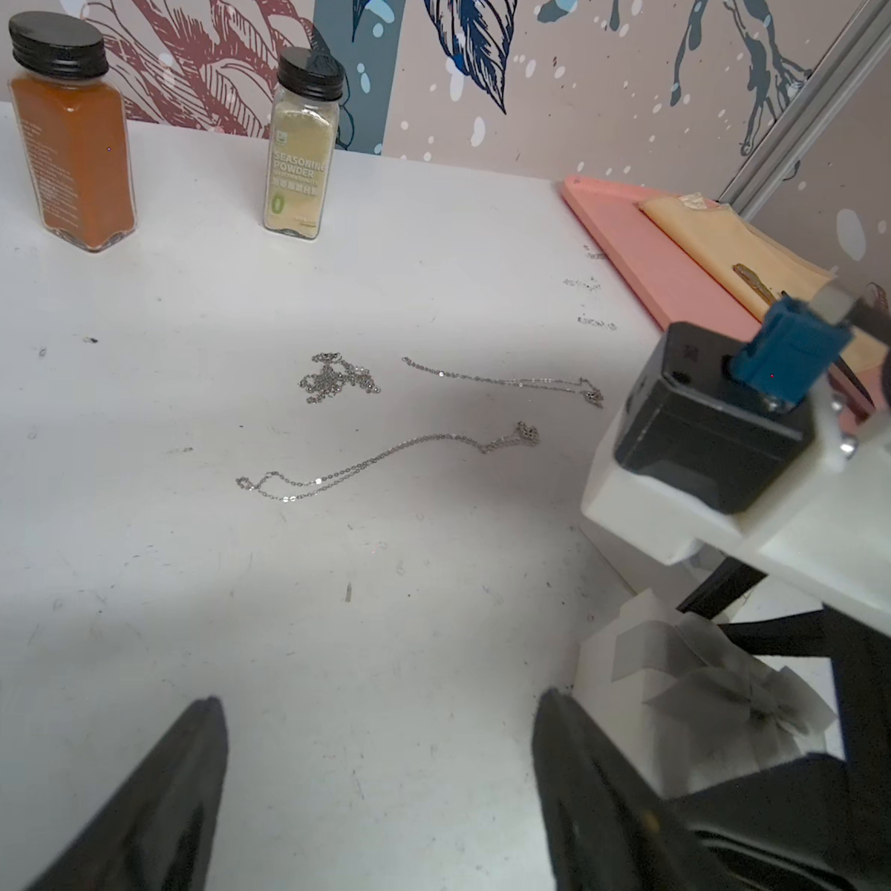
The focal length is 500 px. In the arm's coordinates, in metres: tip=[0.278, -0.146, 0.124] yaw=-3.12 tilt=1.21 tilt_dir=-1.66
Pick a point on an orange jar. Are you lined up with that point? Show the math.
Orange jar: at (70, 146)
Spot straight below the gripper: (293, 808)
Offset right in the picture: about -0.159 m
Offset up in the picture: about 0.266 m
Picture right, in the arm's axes = (cos(yaw), sin(yaw)) = (cos(-3.12), sin(-3.12)) = (-1.000, -0.022)
Picture up, in the arm's axes = (-sin(yaw), cos(yaw)) = (0.022, -1.000)
Move = offset right * picture right + offset up * picture up = -0.159 * (-1.000, -0.022) + 0.266 * (0.022, -1.000) = (0.165, -0.263) m
Goal = tip + move = (0.278, -0.146) + (0.165, -0.263) = (0.443, -0.409) m
Distance to move = sqrt(0.165^2 + (-0.263)^2) = 0.310 m
Lined up (within 0.02 m)? 0.310 >= 0.02, so no
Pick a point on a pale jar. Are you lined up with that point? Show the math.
Pale jar: at (302, 153)
Spot straight below the gripper: (293, 808)
Offset right in the picture: about -0.040 m
Offset up in the picture: about 0.335 m
Picture right, in the arm's axes = (cos(yaw), sin(yaw)) = (cos(-3.12), sin(-3.12)) = (-1.000, -0.022)
Picture up, in the arm's axes = (-sin(yaw), cos(yaw)) = (0.022, -1.000)
Move = offset right * picture right + offset up * picture up = -0.040 * (-1.000, -0.022) + 0.335 * (0.022, -1.000) = (0.047, -0.334) m
Goal = tip + move = (0.278, -0.146) + (0.047, -0.334) = (0.325, -0.480) m
Distance to move = sqrt(0.047^2 + (-0.334)^2) = 0.337 m
Lined up (within 0.02 m)? 0.337 >= 0.02, so no
